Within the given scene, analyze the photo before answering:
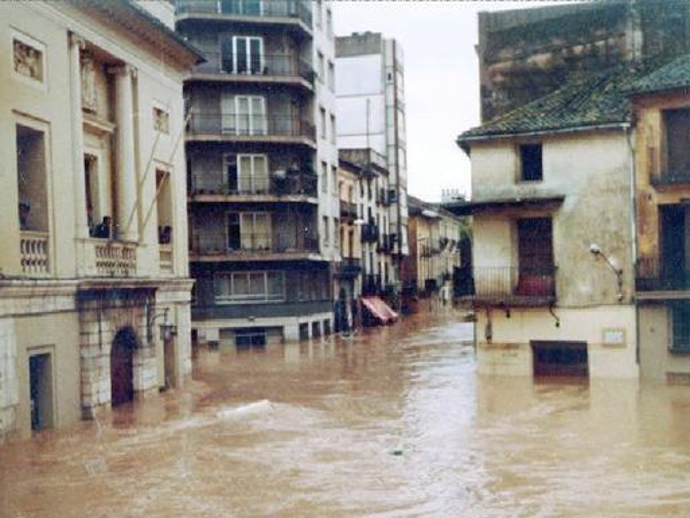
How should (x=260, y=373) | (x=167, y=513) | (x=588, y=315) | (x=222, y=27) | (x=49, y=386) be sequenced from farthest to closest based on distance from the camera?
(x=222, y=27)
(x=260, y=373)
(x=588, y=315)
(x=49, y=386)
(x=167, y=513)

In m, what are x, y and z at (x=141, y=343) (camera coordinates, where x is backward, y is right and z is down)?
(-27.09, -5.67, 2.37)

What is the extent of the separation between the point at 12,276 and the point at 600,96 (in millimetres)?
20800

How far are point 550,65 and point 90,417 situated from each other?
22898mm

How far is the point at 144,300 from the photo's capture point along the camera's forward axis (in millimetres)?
26946

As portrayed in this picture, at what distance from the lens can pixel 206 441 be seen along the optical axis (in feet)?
69.1

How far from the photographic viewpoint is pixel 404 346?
47.4 m

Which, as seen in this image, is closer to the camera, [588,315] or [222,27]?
[588,315]

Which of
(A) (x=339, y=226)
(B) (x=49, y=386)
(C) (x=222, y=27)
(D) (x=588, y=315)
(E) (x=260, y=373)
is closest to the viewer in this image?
(B) (x=49, y=386)

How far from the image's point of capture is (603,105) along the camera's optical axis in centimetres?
3134

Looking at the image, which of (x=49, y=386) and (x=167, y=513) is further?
(x=49, y=386)

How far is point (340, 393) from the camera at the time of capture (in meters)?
29.8

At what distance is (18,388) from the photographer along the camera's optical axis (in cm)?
1994

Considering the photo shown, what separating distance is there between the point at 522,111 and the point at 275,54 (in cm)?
2077

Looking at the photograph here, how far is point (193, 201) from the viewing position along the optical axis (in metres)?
48.4

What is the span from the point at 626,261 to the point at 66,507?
65.4 feet

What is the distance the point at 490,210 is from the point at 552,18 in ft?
33.8

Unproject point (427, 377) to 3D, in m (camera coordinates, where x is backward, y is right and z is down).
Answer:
(-33.51, 2.85, 4.11)

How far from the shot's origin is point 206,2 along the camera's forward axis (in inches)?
1954

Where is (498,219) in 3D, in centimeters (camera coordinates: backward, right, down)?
(-3181, 507, -129)

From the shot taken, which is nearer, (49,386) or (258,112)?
(49,386)

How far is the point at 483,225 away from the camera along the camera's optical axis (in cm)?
3204

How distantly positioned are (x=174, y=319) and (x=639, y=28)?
66.5ft
